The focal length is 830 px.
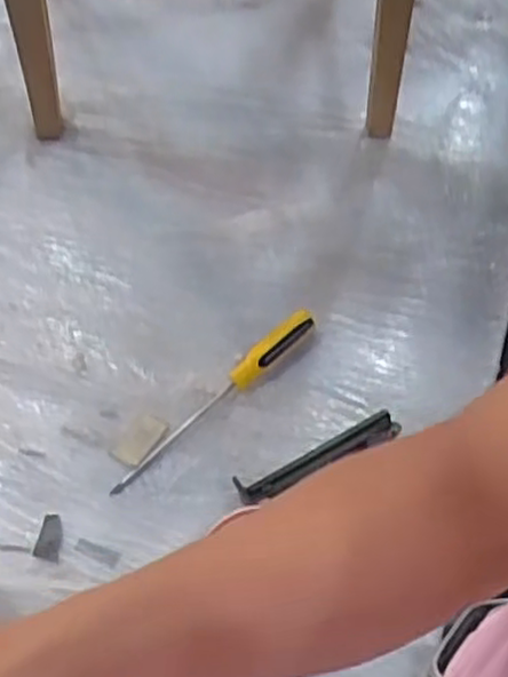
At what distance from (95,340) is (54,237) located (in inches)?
6.29

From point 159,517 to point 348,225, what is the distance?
42.8 centimetres

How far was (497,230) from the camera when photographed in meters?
1.014

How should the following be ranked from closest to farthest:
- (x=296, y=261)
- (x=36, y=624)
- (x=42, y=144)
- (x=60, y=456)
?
(x=36, y=624), (x=60, y=456), (x=296, y=261), (x=42, y=144)

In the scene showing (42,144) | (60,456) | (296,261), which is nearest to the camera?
(60,456)

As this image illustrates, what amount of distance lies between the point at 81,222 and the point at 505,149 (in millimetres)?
540

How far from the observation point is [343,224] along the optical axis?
1.027 metres

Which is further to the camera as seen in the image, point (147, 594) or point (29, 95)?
point (29, 95)

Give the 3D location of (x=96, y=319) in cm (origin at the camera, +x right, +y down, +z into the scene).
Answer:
(-18.4, -2.2, 96.1)

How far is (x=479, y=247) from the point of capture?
0.999m

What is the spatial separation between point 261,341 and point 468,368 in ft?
0.775

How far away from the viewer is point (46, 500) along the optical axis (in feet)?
2.800

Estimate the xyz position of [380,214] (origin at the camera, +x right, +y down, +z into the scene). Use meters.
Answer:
(0.154, -0.150, 1.033)

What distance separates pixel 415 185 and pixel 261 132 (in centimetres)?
21.4

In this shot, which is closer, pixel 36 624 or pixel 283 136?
pixel 36 624

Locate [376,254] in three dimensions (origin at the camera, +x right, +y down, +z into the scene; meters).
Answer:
(0.146, -0.099, 1.004)

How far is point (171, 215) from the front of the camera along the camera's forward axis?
101.6 cm

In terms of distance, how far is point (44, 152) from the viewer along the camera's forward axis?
3.582 feet

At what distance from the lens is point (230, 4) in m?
1.181

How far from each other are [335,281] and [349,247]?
5.4 cm

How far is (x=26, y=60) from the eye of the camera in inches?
38.89

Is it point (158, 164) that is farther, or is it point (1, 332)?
point (158, 164)

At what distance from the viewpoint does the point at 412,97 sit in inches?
43.05
